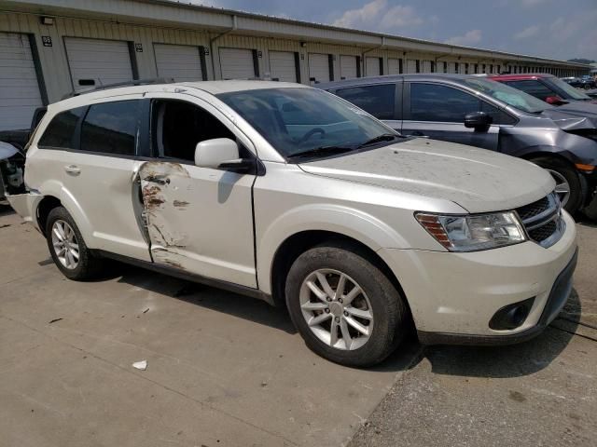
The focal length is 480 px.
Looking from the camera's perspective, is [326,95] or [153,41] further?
[153,41]

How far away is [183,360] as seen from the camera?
3.12 meters

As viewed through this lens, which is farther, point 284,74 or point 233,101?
point 284,74

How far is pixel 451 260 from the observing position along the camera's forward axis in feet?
7.90

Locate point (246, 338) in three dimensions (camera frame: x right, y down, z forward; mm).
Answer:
(-363, 809, 3361)

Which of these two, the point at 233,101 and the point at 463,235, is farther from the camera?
the point at 233,101

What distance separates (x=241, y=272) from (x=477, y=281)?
1.52 m

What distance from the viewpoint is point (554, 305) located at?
267cm

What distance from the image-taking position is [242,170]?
10.2ft

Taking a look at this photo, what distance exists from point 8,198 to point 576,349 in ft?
17.6

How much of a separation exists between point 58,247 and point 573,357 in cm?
442

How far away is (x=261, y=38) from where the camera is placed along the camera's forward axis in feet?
54.9

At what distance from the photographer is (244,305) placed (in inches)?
153

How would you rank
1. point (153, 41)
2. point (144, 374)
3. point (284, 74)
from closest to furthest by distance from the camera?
point (144, 374) < point (153, 41) < point (284, 74)

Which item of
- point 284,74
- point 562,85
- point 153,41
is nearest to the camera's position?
point 562,85

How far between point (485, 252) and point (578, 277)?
6.91 ft

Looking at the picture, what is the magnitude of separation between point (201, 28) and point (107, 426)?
13.4m

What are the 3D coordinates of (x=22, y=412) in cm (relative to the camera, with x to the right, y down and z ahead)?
(-156, 107, 270)

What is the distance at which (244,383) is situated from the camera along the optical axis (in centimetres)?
284

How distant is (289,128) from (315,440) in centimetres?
201

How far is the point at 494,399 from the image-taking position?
2527 mm

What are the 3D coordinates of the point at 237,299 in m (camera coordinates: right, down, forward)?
(-0.51, 0.64, 4.02)

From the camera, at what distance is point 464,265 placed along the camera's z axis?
2.40m
